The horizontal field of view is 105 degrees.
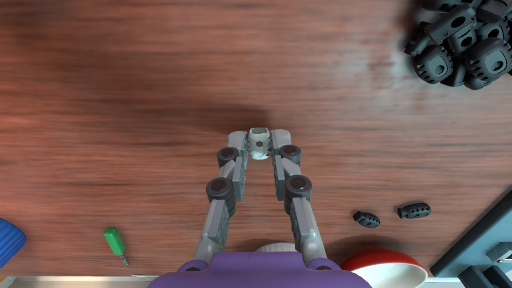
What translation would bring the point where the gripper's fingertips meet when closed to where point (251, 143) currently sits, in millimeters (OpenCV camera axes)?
(-5, -6, 2)

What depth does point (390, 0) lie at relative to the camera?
10.8 cm

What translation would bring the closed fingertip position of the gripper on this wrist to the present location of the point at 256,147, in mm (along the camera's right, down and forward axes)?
(-2, -3, 4)

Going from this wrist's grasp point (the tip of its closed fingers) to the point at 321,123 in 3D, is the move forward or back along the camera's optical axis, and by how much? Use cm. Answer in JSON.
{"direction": "forward", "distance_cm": 2.2}

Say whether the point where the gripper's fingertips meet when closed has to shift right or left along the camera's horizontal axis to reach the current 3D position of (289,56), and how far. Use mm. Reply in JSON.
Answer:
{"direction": "right", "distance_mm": 19}

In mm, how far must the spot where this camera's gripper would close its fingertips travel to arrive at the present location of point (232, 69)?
58

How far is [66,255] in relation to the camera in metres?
0.282

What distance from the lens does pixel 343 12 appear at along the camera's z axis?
11.2 cm

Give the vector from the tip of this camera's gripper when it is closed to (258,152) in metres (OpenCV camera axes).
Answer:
(0.000, 0.000, 0.007)

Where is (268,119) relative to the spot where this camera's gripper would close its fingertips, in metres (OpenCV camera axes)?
(0.007, -0.024, 0.021)

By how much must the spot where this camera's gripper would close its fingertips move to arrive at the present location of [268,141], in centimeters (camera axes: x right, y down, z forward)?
(0.6, -0.7, 0.2)

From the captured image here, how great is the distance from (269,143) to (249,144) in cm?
1.4

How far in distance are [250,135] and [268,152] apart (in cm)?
1.8

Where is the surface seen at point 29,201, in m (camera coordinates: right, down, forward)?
(-0.245, 0.062, 0.213)

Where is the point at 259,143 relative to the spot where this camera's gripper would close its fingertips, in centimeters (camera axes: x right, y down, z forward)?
(0.0, -0.6, 1.2)

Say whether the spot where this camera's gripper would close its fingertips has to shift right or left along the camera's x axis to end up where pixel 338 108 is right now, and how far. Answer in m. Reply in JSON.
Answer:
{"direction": "right", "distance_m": 0.059}

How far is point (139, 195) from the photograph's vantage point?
20.5 cm

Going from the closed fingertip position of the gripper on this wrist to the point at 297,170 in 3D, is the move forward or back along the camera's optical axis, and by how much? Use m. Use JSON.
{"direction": "back", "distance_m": 0.023}

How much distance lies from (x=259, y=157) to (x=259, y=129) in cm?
2.0

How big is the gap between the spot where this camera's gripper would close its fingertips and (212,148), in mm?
55
